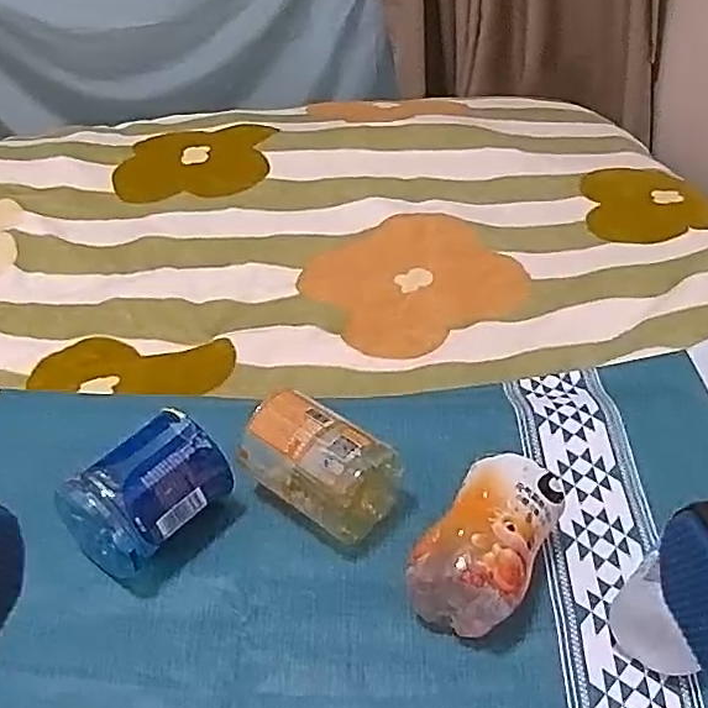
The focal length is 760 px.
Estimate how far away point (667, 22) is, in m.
1.328
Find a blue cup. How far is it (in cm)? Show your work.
Pixel: (150, 496)
Edges: (113, 447), (178, 537)
Apparent span = √((178 − 113)² + (537 − 447)²) = 111 px
Actual span ≈ 6.0 cm
Depth = focal length × actual span ÷ apparent span = 760 × 6.0 ÷ 111 = 41.1 cm
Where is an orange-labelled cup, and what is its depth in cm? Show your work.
Pixel: (323, 465)
Edges: (251, 416), (389, 515)
Apparent span = √((389 − 251)² + (515 − 416)²) = 170 px
Actual span ≈ 9.5 cm
Depth = focal length × actual span ÷ apparent span = 760 × 9.5 ÷ 170 = 42.5 cm
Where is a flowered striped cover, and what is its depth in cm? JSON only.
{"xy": [211, 242], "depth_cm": 102.8}
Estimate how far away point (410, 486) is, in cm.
44.9
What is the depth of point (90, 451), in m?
0.484
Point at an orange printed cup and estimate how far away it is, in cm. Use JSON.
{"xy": [489, 545], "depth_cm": 34.1}
